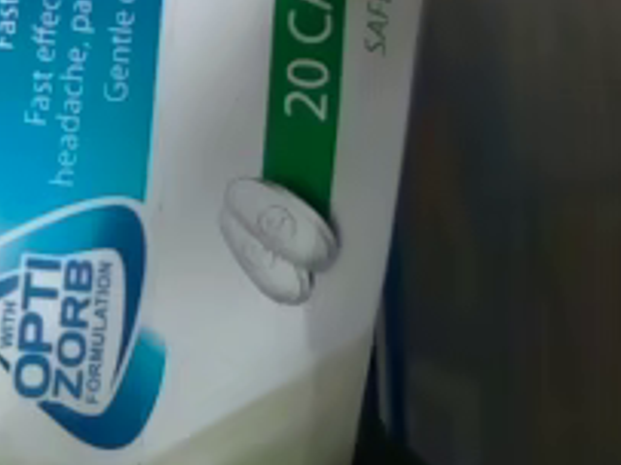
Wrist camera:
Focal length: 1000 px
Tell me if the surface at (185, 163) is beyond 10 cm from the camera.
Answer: Nope
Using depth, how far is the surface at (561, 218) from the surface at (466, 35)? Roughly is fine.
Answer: It's about 4 cm.
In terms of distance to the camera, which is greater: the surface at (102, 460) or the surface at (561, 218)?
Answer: The surface at (561, 218), it's more distant.
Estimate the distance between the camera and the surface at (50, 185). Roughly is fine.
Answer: Close to 7 cm.
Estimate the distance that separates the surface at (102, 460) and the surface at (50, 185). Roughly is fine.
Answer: Looks like 2 cm.
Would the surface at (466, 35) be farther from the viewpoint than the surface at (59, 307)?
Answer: Yep
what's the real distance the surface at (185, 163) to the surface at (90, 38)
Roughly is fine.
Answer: Approximately 1 cm.
